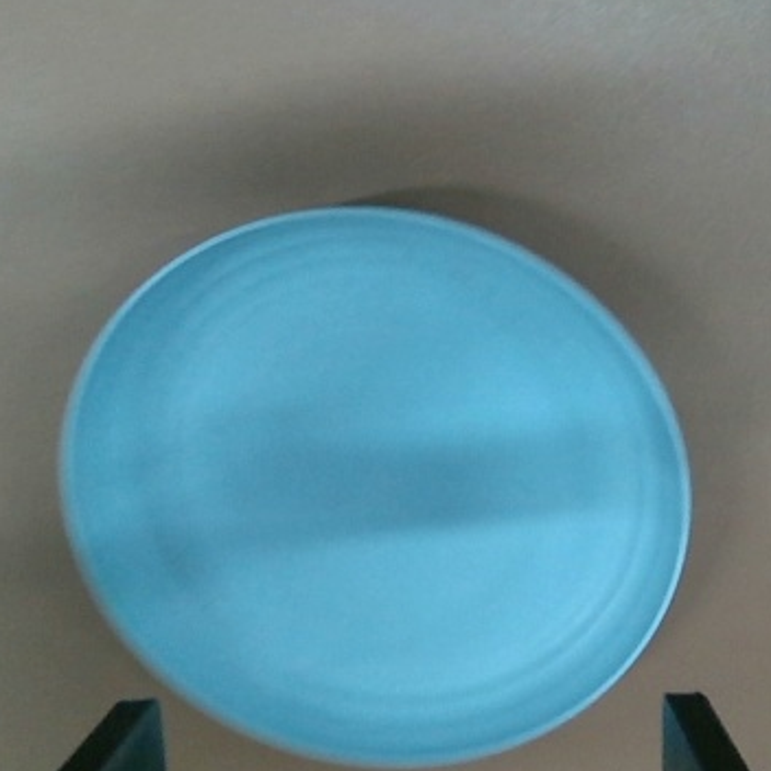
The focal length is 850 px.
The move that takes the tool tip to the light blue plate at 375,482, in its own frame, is two centimetres to the left, two centimetres up and thirteen centimetres forward.
